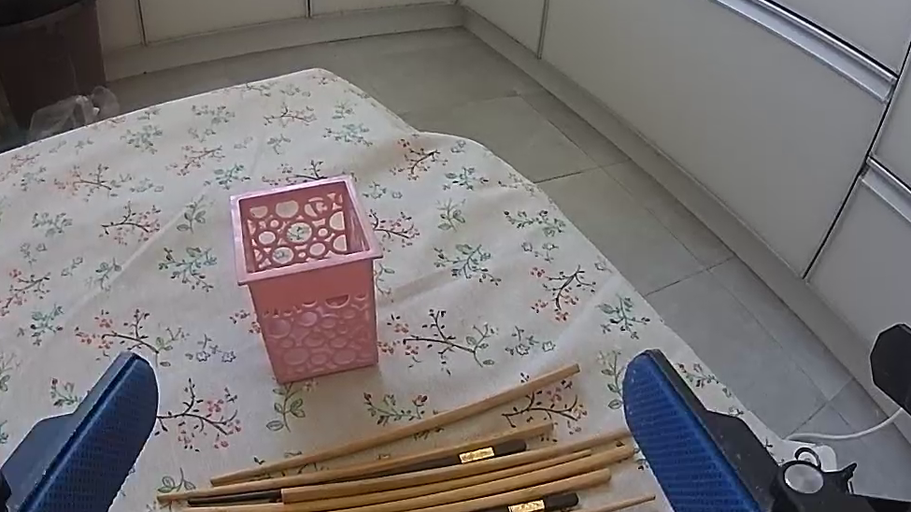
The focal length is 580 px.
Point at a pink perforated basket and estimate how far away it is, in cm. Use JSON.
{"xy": [302, 316], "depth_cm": 32.0}
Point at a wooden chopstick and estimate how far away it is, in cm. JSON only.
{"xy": [567, 371], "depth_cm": 35.3}
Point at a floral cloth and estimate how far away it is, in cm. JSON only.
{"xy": [78, 248], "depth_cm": 43.7}
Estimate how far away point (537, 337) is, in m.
0.388
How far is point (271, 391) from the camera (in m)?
0.349
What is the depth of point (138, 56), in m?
1.254
